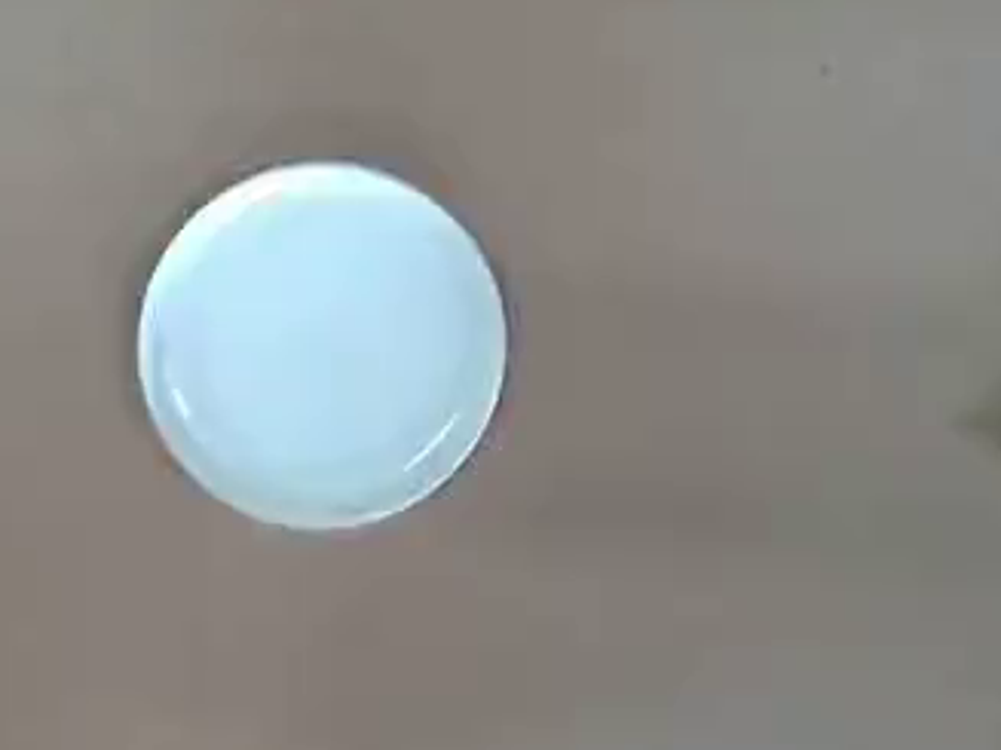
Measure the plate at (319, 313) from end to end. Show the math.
True size ≈ 18.6 cm
Edge pixels: (139, 345), (506, 345)
Size in the image = 506 − 139 = 367 px
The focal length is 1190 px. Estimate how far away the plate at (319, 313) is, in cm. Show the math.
Depth = focal length × true size / size in the image = 1190 × 18.6 / 367 = 60.3 cm
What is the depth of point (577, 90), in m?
0.589
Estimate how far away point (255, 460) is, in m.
0.623
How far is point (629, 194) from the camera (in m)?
0.602
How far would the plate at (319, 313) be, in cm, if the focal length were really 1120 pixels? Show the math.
Depth = focal length × true size / size in the image = 1120 × 18.6 / 367 = 56.8 cm
